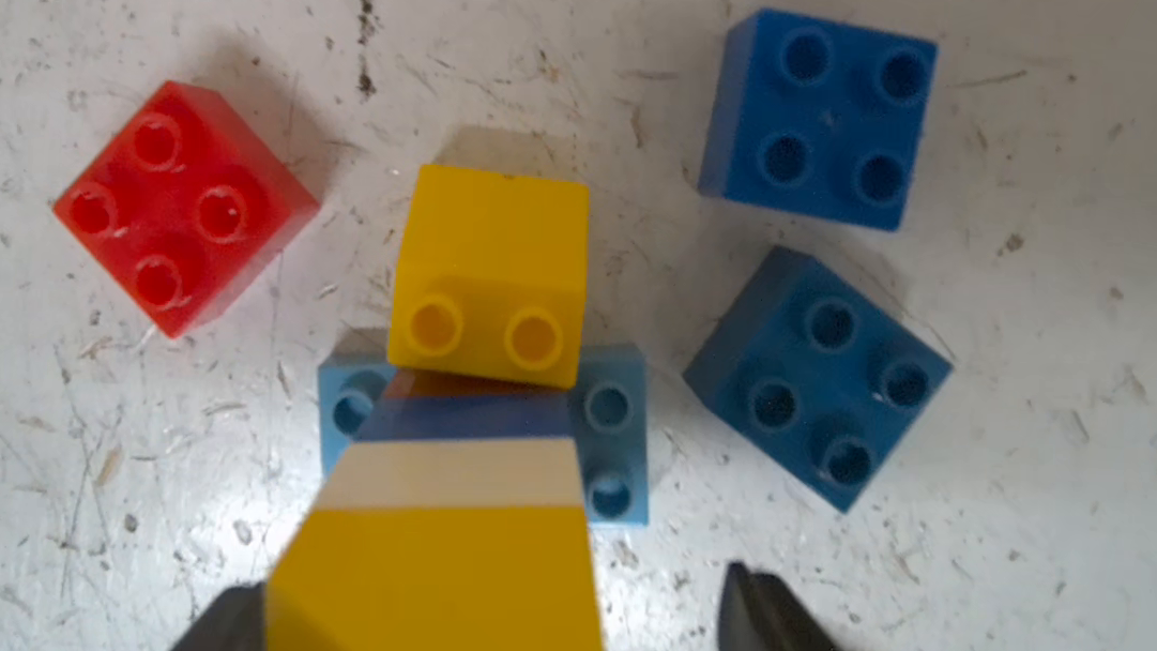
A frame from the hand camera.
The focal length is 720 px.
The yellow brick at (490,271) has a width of 1.3 inches.
